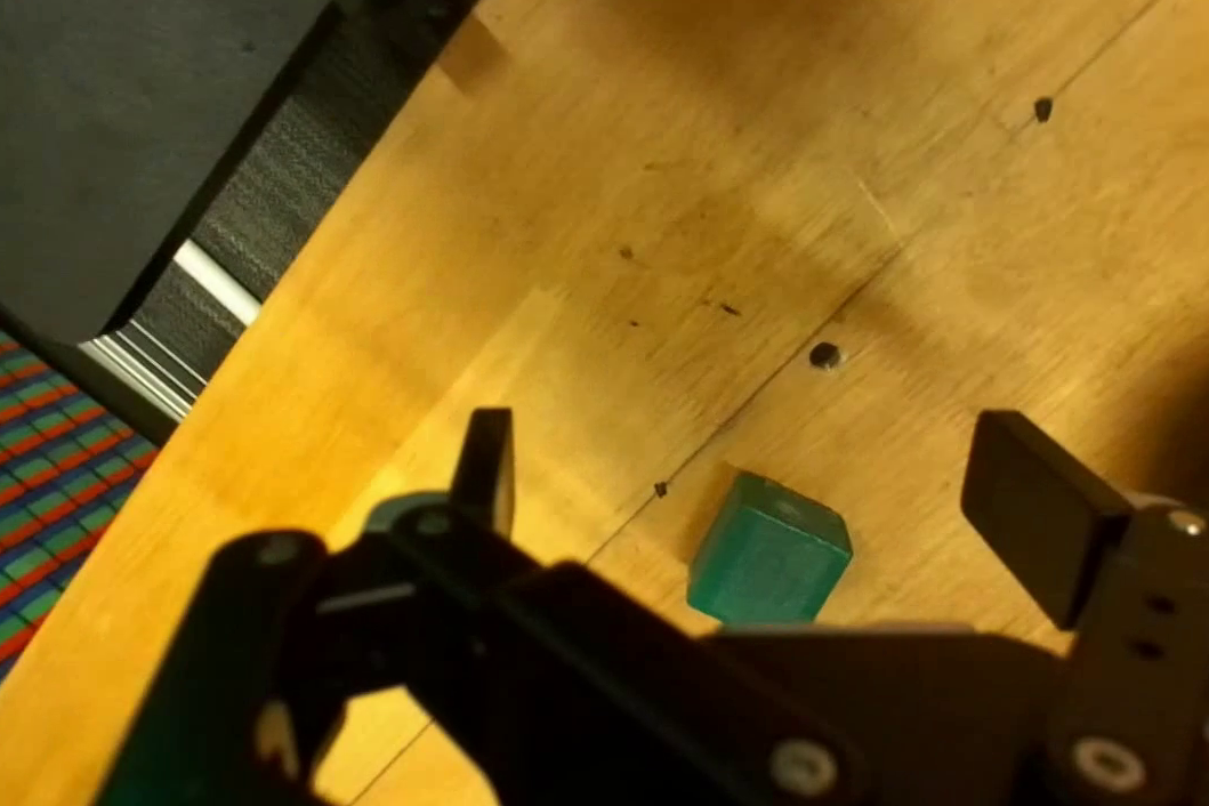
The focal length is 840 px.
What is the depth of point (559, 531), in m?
0.299
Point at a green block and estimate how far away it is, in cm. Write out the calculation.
Pixel: (775, 554)
Endpoints: (709, 531), (829, 592)
Span in pixels = √((829 - 709)² + (592 - 531)²) = 135 px
Physical span ≈ 4.2 cm
Depth = focal length × physical span / span in pixels = 840 × 4.2 / 135 = 26.1 cm
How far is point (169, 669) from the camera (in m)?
0.086
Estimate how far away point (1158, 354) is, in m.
0.251
